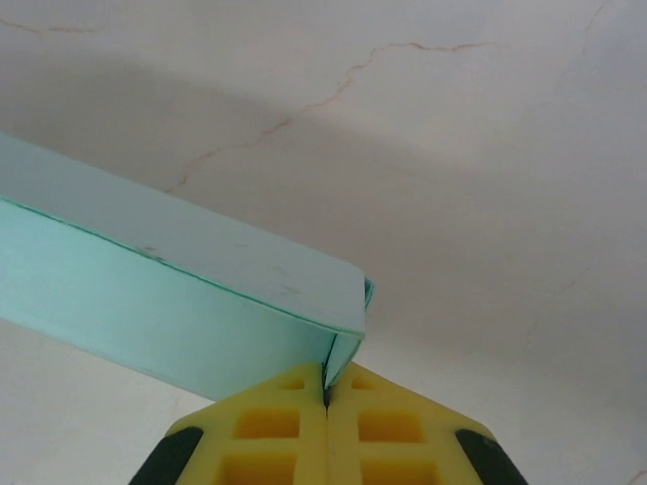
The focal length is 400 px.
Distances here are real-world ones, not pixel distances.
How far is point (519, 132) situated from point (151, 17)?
0.227 m

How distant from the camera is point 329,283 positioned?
9.1 centimetres

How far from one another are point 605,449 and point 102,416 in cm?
24.3

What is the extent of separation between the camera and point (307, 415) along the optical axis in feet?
0.225

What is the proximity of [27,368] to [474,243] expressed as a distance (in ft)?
0.756

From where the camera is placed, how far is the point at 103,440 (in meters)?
0.181

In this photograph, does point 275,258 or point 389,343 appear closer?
point 275,258

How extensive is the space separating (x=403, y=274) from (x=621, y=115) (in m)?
0.171

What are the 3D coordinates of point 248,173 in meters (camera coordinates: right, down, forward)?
(-0.041, -0.037, 0.216)

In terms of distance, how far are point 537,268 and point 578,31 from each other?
16.1 centimetres

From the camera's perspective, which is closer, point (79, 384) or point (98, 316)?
point (98, 316)

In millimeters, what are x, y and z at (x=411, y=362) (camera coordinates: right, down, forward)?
(44, 60, 199)

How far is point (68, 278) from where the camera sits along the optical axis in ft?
0.319

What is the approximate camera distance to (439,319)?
8.09 inches

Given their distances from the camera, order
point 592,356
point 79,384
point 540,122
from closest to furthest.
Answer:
point 79,384 → point 592,356 → point 540,122

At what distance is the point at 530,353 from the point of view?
0.205m

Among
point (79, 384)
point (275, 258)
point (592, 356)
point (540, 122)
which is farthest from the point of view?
point (540, 122)

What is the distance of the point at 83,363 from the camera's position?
0.615 feet

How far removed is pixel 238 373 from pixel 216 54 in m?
0.197

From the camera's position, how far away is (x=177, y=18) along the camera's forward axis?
0.770 feet

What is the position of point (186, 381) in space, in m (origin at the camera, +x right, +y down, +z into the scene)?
(-0.037, 0.037, 0.107)

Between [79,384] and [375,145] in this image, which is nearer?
[79,384]

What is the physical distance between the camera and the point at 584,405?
20.1cm
